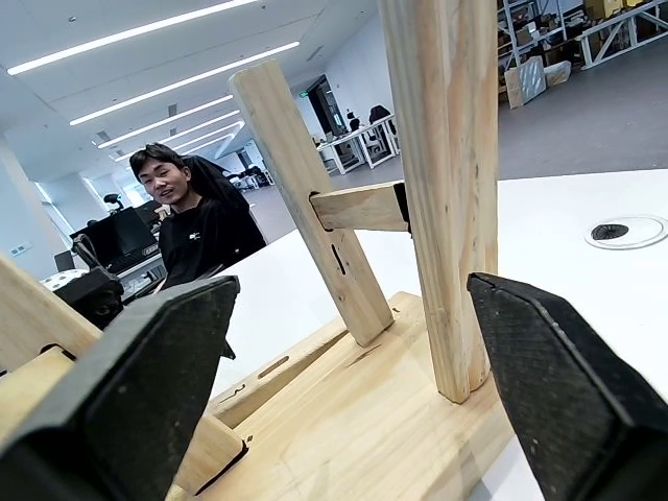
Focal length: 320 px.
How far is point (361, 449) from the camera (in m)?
0.168
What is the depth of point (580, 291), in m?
0.236
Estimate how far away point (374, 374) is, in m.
0.214
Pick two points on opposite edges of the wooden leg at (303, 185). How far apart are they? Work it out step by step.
True size ≈ 19.8 cm
Opposite edges: (251, 69), (373, 338)
Size in the image = √((373 − 251)² + (338 − 69)²) = 295 px
